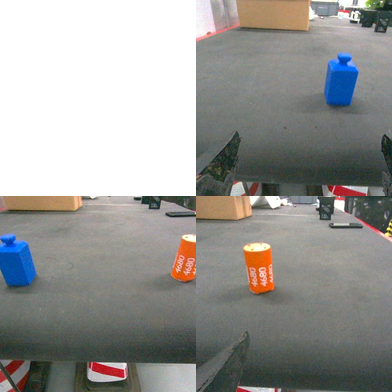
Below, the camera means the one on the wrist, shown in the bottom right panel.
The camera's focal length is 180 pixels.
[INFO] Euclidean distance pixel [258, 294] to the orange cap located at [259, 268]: 0.052m.
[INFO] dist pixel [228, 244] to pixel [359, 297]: 0.508m.
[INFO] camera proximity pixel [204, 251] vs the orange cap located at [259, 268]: The orange cap located at [259, 268].
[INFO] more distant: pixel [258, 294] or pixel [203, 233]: Pixel [203, 233].
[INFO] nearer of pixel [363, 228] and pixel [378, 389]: Pixel [378, 389].
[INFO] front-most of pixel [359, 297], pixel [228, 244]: Pixel [359, 297].
